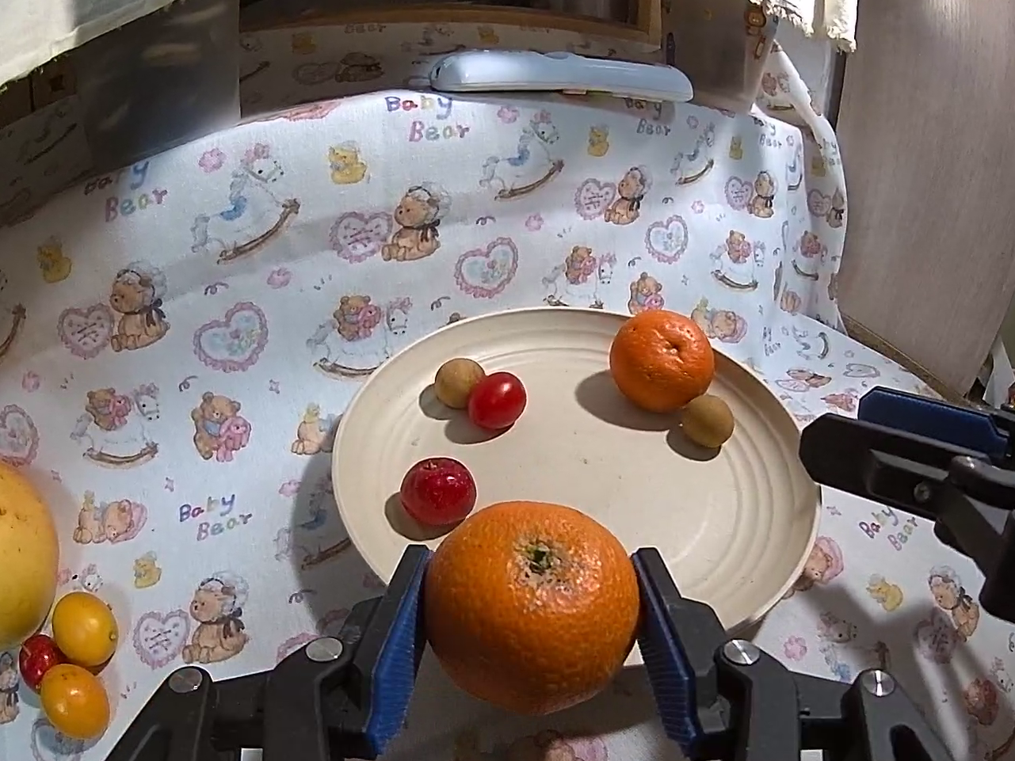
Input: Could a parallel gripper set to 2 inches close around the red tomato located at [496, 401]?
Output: yes
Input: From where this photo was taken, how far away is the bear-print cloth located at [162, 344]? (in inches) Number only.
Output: 6.5
